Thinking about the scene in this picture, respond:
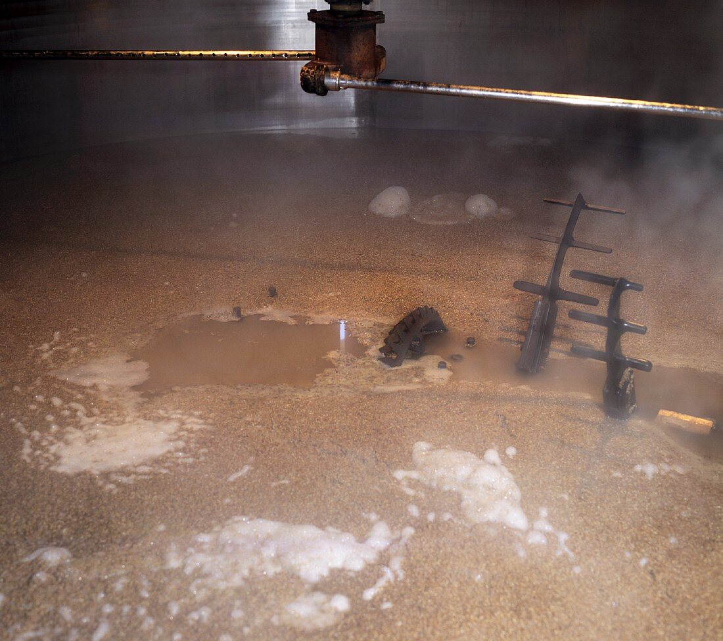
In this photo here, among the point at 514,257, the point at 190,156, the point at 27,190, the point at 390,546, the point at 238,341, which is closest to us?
the point at 390,546

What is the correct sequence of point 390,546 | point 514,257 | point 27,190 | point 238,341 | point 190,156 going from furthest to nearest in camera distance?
point 190,156 > point 27,190 > point 514,257 > point 238,341 > point 390,546

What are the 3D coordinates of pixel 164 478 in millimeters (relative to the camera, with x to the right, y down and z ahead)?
(-596, 479, 2035)

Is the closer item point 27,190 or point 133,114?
point 27,190

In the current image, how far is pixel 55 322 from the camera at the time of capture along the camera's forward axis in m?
2.92

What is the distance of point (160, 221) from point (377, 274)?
4.93 ft

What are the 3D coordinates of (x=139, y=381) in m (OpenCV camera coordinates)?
(-0.84, 0.23, 2.55)

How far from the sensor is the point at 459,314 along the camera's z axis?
3051 millimetres

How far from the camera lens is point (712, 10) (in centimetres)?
492

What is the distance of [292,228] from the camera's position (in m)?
3.99

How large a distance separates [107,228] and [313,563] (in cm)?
283

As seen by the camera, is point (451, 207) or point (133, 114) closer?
point (451, 207)

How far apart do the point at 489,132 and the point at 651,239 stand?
2.58 m

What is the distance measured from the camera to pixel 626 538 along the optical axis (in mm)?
1855

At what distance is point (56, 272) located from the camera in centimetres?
337

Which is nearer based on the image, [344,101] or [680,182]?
[680,182]

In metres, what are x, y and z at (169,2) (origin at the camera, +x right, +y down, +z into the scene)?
(-1.58, -2.61, 5.51)

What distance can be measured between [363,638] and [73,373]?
5.20 feet

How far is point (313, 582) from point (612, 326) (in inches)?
52.4

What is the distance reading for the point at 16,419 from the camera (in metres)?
2.29

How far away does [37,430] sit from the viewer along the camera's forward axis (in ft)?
7.34

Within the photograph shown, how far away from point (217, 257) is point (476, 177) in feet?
7.02

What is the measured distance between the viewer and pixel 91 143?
554cm
